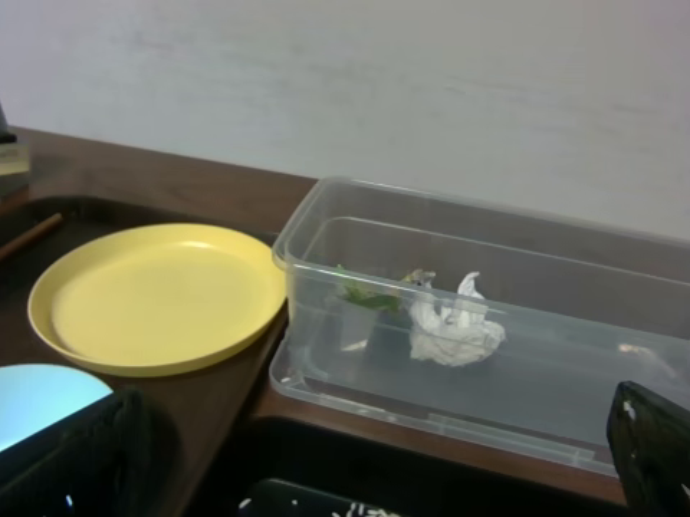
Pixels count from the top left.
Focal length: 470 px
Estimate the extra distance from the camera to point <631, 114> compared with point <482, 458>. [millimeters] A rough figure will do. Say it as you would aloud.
two hundred twenty-five millimetres
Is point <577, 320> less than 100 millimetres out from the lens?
no
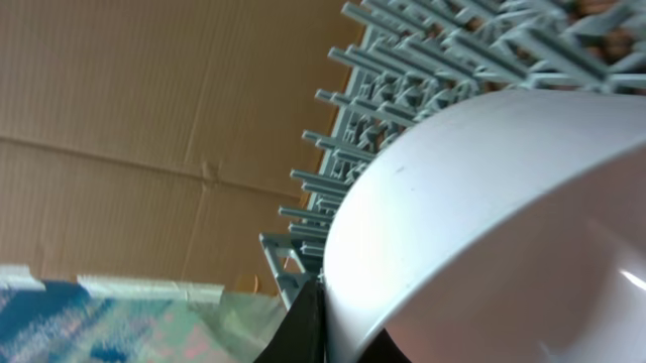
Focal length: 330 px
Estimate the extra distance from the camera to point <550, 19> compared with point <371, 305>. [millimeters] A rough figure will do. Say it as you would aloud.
one hundred sixty-nine millimetres
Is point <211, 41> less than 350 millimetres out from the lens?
no
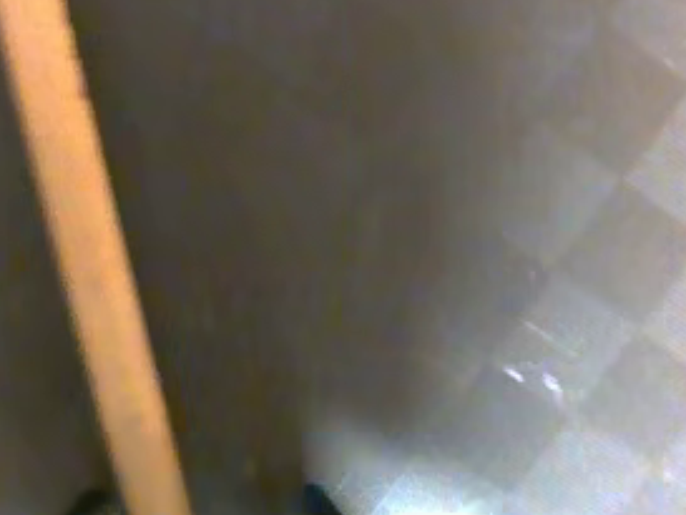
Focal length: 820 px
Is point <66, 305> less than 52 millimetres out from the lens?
no
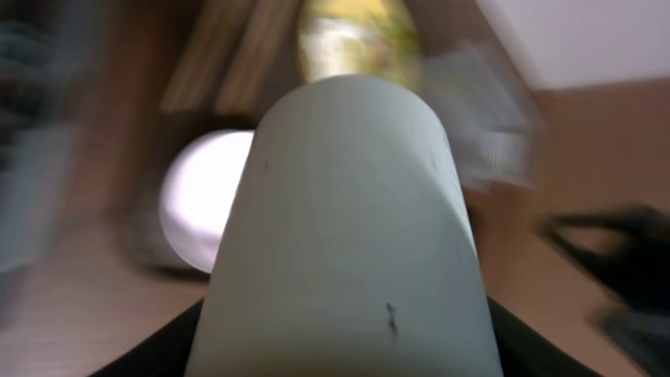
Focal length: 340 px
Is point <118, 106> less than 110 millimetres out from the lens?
no
